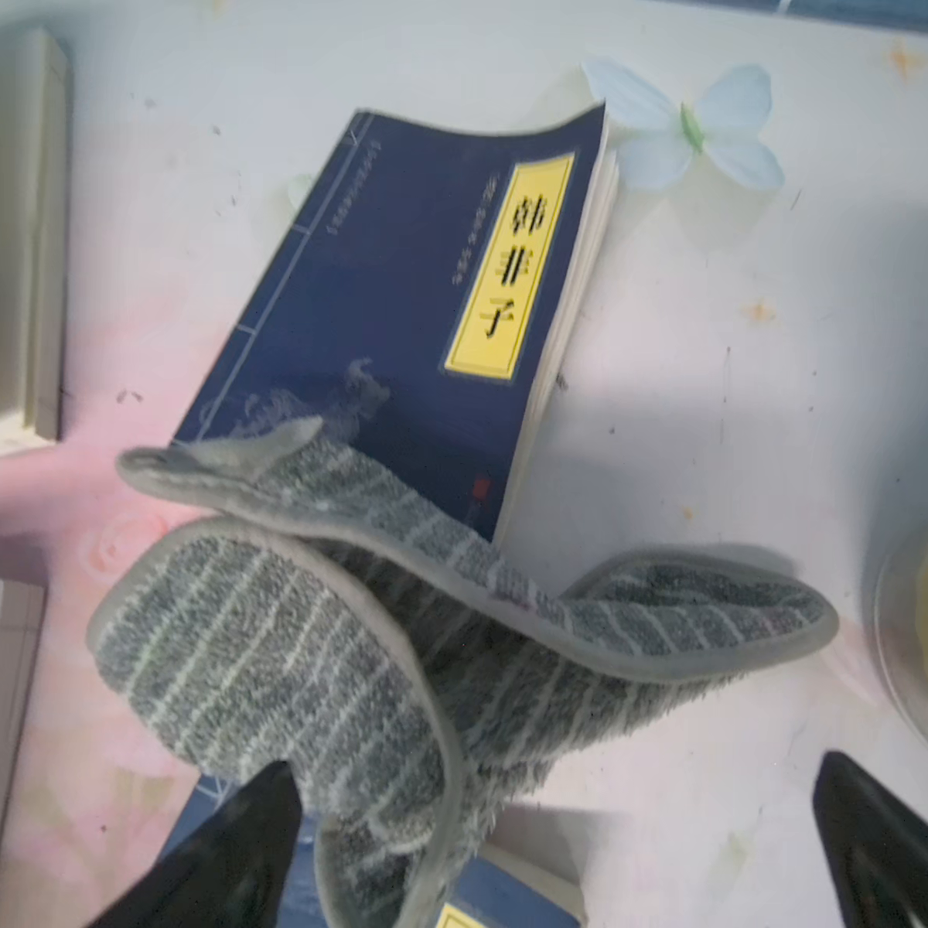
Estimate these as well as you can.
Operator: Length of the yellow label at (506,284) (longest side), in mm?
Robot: That's around 98 mm.
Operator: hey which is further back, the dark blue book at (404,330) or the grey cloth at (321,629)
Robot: My answer is the dark blue book.
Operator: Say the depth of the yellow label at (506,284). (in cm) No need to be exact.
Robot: The yellow label at (506,284) sits about 21 cm away.
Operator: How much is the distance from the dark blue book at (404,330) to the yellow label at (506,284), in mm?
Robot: About 46 mm apart.
